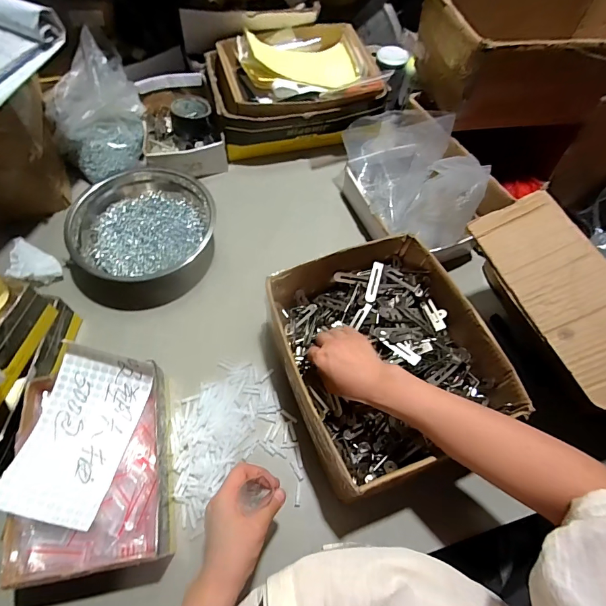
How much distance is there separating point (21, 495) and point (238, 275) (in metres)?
0.430

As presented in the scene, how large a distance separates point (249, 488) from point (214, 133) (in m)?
0.700

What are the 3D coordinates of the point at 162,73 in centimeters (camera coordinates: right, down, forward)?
(-31.0, -49.8, 86.9)

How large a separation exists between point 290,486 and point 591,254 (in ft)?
1.624

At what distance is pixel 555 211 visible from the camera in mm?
531

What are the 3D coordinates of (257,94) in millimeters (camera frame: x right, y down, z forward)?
(-91, -404, 780)

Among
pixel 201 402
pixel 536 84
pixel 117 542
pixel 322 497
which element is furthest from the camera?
pixel 536 84

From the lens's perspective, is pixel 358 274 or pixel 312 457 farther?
pixel 358 274

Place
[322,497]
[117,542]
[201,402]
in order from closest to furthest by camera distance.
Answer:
[117,542], [322,497], [201,402]

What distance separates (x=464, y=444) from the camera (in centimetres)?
38.8

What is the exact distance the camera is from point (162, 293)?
0.658 m

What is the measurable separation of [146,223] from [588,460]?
732 mm

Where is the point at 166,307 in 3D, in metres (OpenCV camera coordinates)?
(-0.238, 0.011, 0.648)

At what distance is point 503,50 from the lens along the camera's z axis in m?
0.588

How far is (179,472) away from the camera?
50.0 cm

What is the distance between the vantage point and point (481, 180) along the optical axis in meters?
0.600

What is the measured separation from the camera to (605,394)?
425mm

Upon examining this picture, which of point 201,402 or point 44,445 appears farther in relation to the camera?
point 201,402

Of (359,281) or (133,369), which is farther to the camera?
(359,281)

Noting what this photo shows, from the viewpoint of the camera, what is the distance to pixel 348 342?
50.2cm

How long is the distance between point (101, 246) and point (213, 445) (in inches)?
16.06

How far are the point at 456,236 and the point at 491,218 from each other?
0.366ft

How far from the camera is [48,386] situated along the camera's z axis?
505 millimetres
